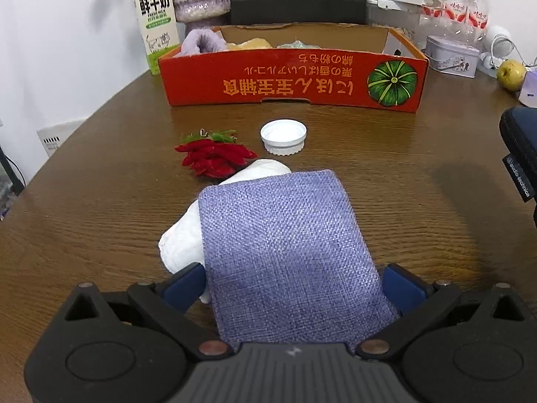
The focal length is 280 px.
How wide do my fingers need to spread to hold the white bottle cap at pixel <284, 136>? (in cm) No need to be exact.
4 cm
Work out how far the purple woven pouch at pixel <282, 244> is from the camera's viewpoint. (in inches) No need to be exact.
6 in
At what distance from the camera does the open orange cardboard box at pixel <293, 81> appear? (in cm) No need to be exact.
30 cm
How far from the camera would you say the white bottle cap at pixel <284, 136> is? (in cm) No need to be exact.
24 cm
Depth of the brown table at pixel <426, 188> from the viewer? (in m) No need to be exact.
0.21 m
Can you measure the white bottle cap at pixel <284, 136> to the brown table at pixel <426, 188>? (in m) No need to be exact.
0.13 m
